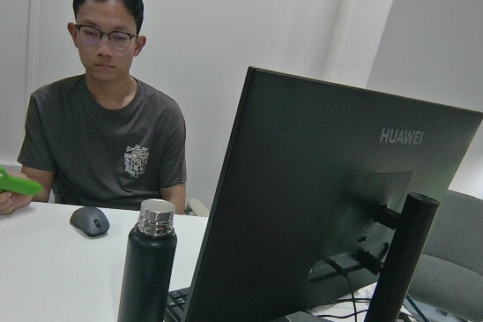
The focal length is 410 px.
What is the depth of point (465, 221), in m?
1.458
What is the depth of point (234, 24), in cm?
214.2
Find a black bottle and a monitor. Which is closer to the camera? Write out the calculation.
Black bottle: at (152, 239), depth: about 57.5 cm
Monitor: at (320, 152), depth: about 44.9 cm
Compare the depths: 44.9 < 57.5
Closer: monitor
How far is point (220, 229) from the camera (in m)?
0.418
